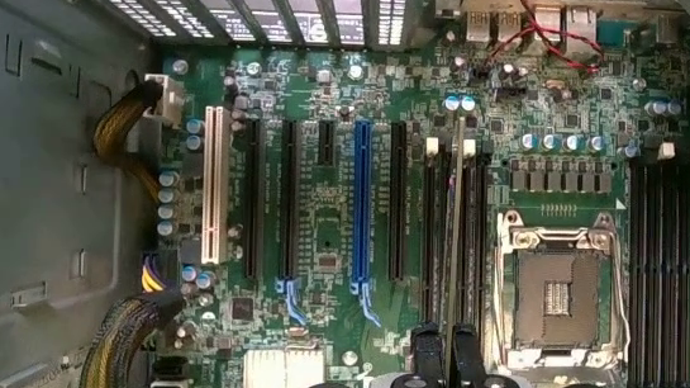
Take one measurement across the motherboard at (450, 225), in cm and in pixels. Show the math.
Physical span ~ 28.6 cm
Edges: (158, 245), (650, 212)
Apparent span = sqrt((650 - 158)**2 + (245 - 212)**2) = 493 px
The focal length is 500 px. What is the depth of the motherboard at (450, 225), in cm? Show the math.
Depth = focal length * physical span / apparent span = 500 * 28.6 / 493 = 29.0 cm
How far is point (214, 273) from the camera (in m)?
0.28
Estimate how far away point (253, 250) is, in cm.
27.3
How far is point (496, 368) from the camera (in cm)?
28.7
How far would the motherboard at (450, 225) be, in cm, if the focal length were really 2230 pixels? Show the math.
Depth = focal length * physical span / apparent span = 2230 * 28.6 / 493 = 129.4 cm
